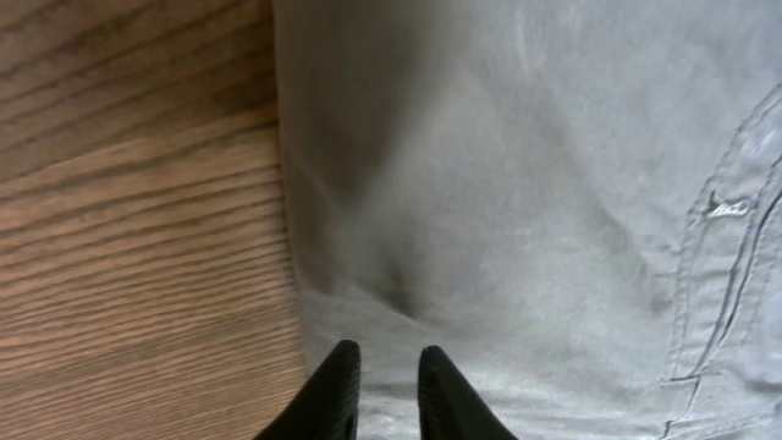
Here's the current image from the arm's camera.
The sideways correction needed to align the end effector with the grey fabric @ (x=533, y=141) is 4.8 cm right.
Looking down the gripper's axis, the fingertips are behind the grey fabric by 6.1 cm.
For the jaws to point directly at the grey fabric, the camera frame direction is up.
